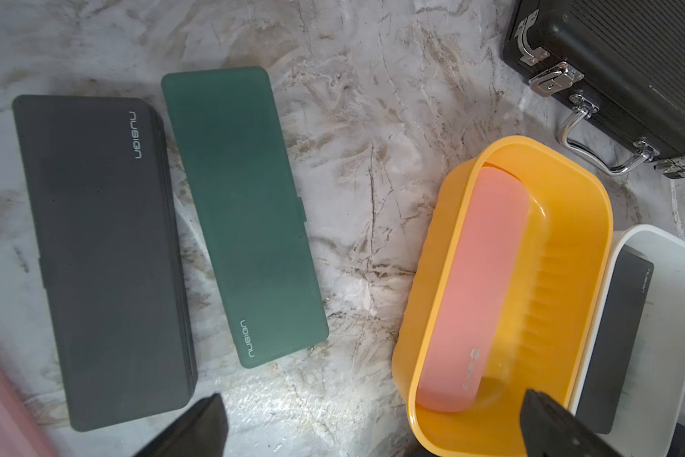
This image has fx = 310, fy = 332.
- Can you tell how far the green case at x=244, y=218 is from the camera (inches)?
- 8.6 inches
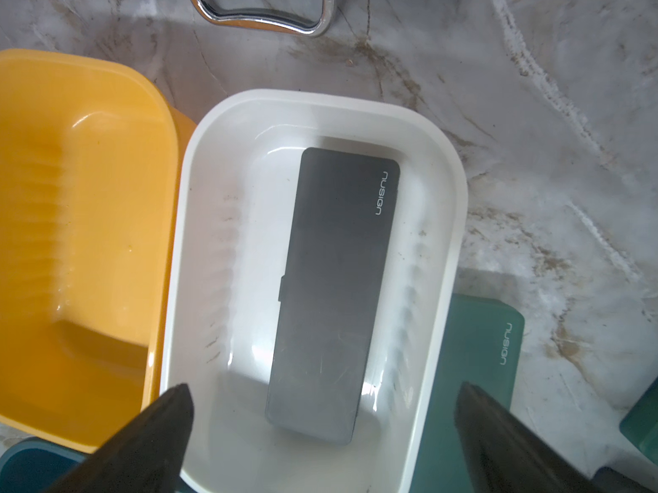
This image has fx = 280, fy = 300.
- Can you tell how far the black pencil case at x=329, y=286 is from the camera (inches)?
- 7.9 inches
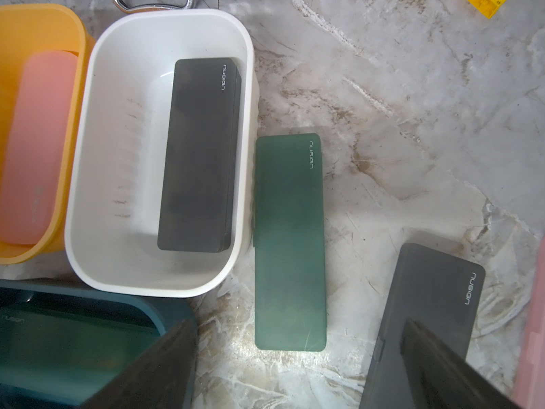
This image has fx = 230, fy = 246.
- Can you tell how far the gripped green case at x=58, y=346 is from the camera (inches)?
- 9.0 inches
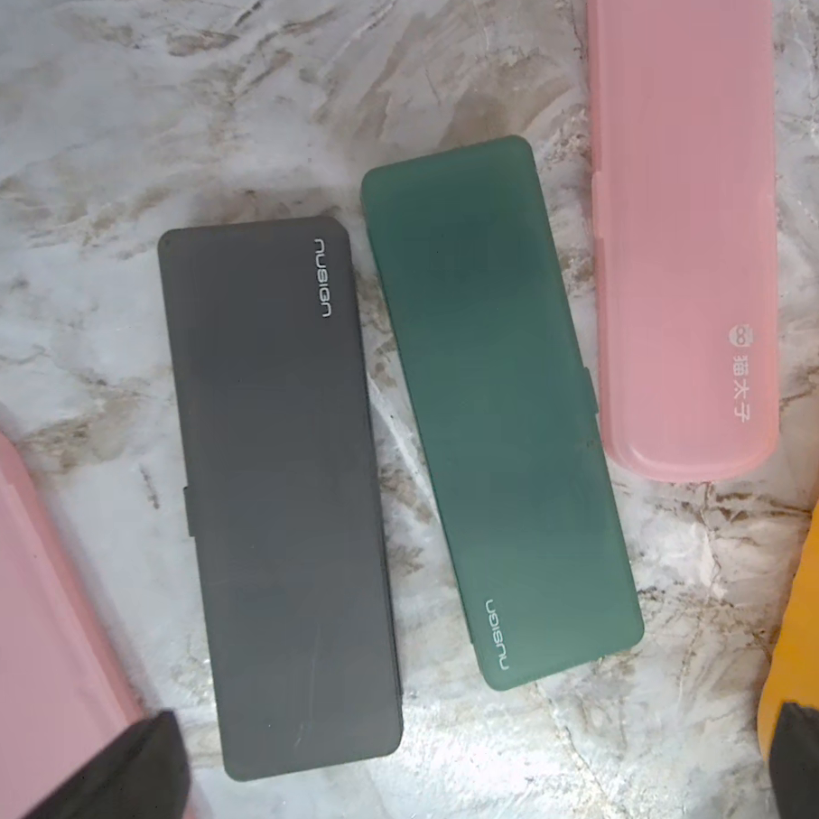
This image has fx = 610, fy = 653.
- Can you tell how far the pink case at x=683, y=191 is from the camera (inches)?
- 9.9 inches
